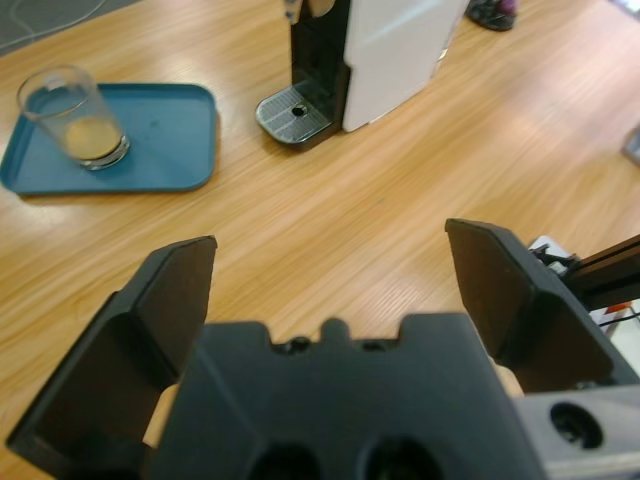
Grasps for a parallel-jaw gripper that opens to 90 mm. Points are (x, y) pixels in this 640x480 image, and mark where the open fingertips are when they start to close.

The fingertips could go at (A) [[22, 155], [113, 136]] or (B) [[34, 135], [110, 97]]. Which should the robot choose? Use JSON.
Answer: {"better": "B", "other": "slips"}

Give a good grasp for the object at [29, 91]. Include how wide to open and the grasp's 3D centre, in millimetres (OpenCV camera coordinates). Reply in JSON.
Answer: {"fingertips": [[35, 138], [112, 99]], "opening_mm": 90, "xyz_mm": [-278, -156, 322]}

